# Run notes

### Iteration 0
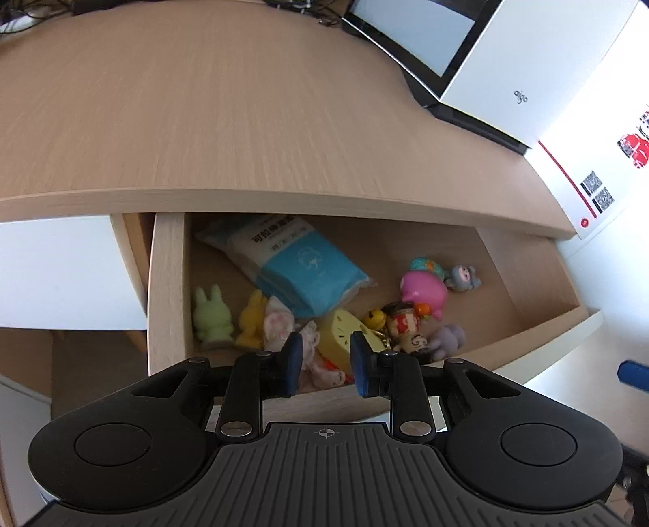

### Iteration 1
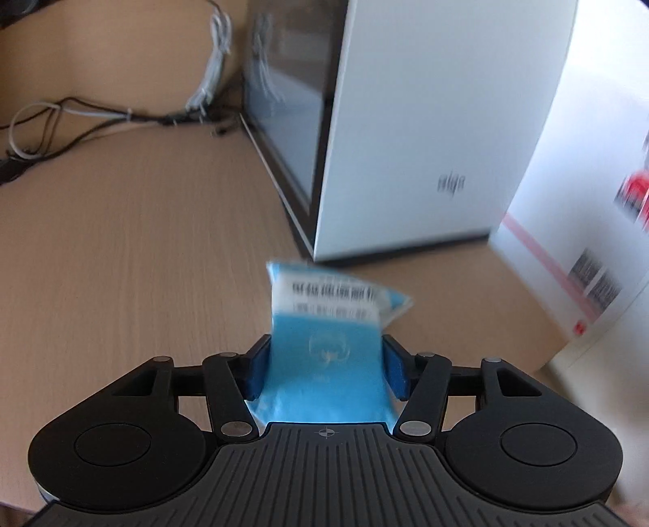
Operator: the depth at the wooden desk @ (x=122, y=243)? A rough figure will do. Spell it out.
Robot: nine inches
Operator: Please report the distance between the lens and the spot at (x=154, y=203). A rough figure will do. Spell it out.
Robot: eleven inches
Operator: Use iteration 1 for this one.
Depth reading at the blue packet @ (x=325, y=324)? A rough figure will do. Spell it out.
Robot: five inches
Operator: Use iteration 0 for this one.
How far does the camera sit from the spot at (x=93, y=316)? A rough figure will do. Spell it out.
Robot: eight inches
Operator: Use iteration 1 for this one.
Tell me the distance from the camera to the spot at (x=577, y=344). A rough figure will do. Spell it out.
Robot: eight inches
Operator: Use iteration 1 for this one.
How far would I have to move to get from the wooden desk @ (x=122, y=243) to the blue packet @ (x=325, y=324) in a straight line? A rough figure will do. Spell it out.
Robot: eight inches
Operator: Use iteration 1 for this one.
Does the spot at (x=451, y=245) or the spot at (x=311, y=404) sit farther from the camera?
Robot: the spot at (x=451, y=245)
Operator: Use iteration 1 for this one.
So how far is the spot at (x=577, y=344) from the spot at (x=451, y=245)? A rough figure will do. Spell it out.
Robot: seven inches
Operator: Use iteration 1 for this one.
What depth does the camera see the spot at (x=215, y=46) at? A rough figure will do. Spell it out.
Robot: fourteen inches
